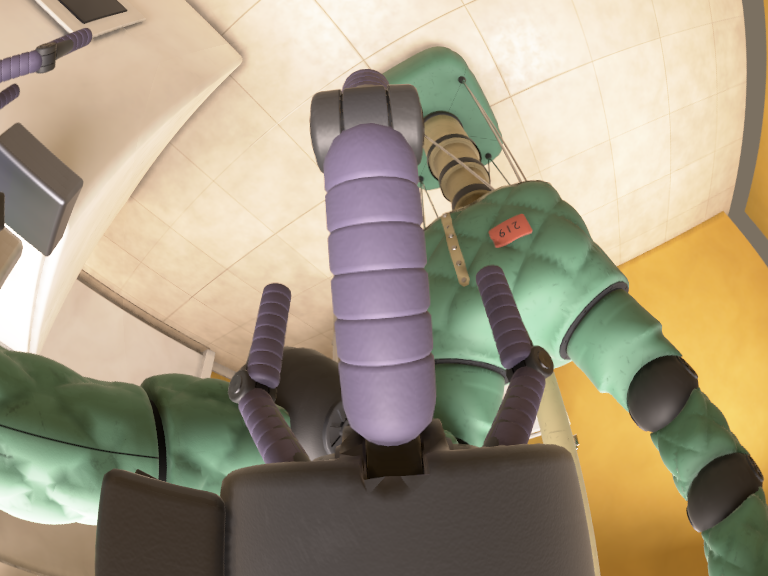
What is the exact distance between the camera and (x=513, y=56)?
105.2 cm

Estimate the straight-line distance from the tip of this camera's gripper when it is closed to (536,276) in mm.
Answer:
375

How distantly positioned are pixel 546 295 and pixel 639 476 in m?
1.904

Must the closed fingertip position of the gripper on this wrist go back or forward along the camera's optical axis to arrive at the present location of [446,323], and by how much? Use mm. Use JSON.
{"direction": "forward", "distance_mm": 373}

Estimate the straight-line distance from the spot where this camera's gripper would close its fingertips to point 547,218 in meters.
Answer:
0.441

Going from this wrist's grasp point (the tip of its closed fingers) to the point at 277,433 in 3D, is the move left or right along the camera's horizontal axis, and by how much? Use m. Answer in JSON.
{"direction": "left", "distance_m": 0.032}

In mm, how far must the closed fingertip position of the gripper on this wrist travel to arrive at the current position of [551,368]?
88

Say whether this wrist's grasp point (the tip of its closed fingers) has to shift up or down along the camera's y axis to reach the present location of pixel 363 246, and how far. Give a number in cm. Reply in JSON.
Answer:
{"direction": "down", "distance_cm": 1.7}

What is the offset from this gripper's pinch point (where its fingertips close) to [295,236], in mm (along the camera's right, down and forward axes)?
(-475, -256, 1609)

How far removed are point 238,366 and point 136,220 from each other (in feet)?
5.745

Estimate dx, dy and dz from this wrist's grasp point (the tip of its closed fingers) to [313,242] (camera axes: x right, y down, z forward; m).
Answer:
(-0.384, -0.227, 1.652)

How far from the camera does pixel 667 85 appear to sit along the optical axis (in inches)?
40.51

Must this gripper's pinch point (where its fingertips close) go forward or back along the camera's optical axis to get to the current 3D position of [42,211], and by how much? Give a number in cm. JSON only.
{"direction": "forward", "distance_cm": 10.8}

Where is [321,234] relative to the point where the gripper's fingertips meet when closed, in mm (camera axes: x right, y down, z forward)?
(-332, -264, 1613)

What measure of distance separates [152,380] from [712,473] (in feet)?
1.684

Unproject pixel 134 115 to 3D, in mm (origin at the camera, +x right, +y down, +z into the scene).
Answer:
(-522, -361, 493)

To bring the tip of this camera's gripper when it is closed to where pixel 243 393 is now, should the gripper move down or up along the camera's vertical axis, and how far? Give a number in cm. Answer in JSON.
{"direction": "down", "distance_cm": 6.2}

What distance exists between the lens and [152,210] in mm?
1487

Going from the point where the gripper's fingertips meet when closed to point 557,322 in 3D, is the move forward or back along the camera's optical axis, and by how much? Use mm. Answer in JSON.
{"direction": "forward", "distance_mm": 314}

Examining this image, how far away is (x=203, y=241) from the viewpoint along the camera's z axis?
1700 millimetres
